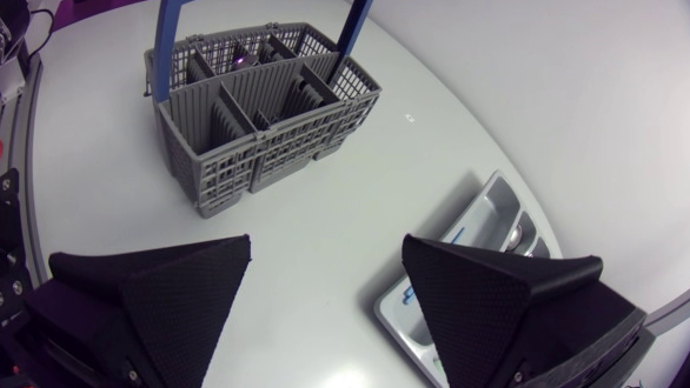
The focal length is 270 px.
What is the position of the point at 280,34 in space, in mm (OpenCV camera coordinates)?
(-81, -204, 292)

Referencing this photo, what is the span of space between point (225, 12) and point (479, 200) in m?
0.625

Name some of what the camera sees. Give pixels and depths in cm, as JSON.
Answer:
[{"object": "organizer", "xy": [482, 240], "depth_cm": 41.3}, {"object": "basket", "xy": [264, 106], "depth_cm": 28.3}]

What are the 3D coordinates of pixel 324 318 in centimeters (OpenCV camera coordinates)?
(-2.0, 13.0, 25.8)

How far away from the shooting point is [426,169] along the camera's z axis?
17.30 inches

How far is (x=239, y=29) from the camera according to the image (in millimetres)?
242

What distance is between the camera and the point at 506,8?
449 mm

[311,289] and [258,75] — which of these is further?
[311,289]

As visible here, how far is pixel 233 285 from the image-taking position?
3.68 inches

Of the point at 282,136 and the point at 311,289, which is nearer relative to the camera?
the point at 282,136

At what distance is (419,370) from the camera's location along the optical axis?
0.265m

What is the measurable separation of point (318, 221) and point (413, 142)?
246mm

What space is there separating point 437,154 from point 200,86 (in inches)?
16.15

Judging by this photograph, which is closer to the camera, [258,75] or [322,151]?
[258,75]

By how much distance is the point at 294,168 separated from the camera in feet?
1.029

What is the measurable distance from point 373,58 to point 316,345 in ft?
1.901

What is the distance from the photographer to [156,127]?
270mm

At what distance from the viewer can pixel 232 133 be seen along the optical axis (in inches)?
8.37
